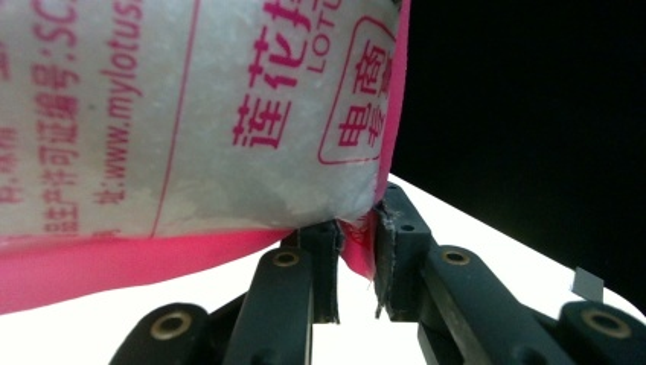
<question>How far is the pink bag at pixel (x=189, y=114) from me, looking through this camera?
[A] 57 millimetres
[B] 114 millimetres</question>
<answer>[A] 57 millimetres</answer>
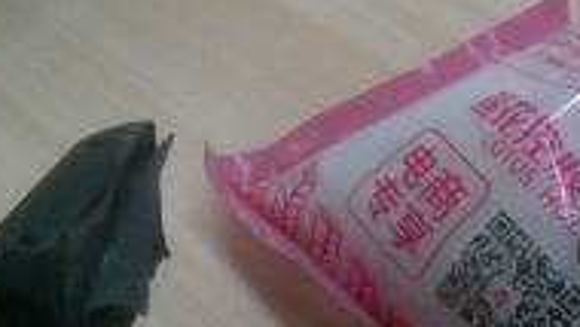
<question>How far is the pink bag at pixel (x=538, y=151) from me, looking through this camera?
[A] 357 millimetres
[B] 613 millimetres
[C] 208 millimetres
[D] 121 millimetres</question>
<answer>[D] 121 millimetres</answer>
